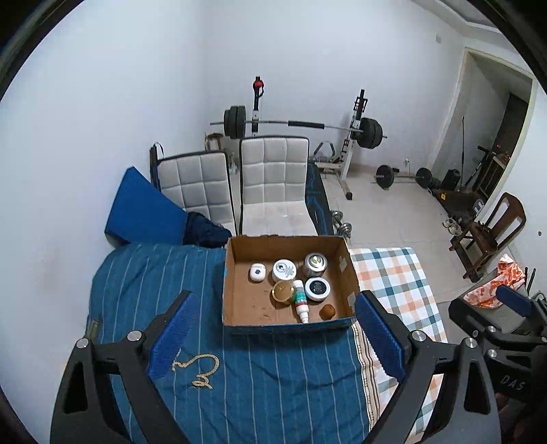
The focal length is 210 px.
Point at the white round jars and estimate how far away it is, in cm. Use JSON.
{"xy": [284, 269], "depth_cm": 59.7}
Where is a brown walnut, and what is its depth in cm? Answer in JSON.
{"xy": [327, 311], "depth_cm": 52.8}
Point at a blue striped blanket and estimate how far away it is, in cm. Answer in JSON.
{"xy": [239, 382], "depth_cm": 41.1}
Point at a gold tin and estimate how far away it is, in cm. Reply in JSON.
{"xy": [283, 292], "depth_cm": 54.9}
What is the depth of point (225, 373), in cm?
42.2
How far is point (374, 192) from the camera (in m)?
2.21
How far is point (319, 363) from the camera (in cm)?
45.2
